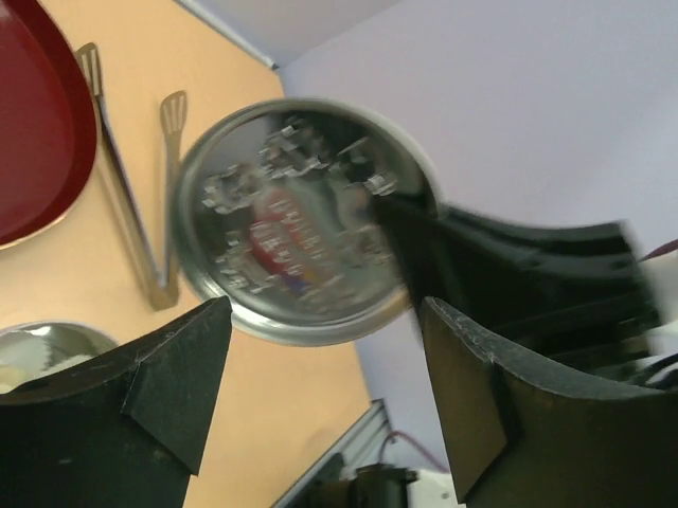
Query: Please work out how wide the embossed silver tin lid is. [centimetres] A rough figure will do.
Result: About 11 cm.
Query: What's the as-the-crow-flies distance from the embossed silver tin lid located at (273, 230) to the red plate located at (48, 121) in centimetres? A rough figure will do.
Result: I get 30 cm.
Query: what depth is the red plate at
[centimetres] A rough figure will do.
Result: Approximately 37 cm.
